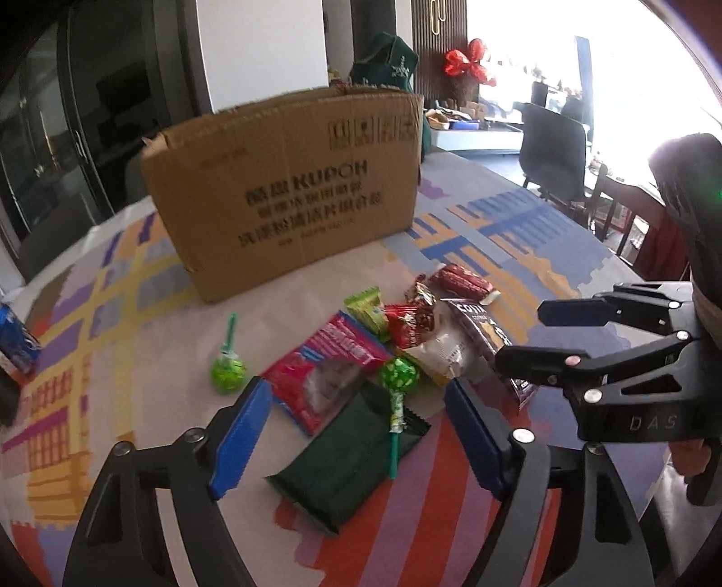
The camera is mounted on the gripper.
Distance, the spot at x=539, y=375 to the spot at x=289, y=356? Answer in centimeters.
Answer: It comes to 14.4cm.
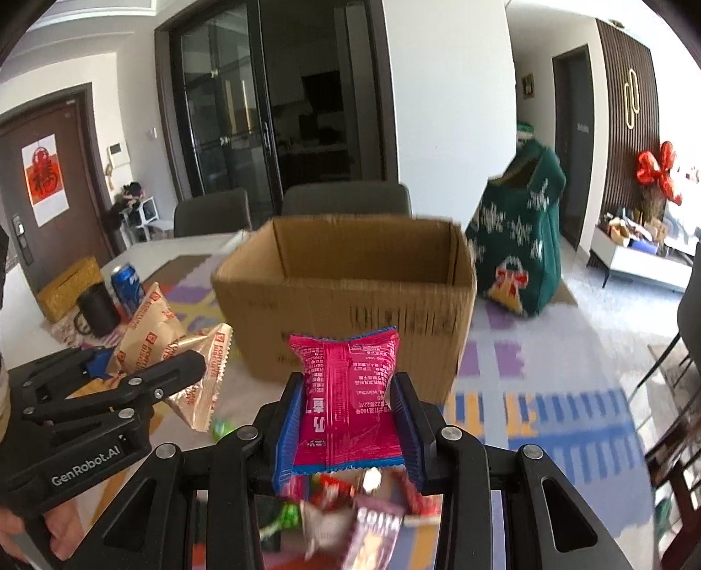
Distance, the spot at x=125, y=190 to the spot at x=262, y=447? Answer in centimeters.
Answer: It comes to 240.0cm.
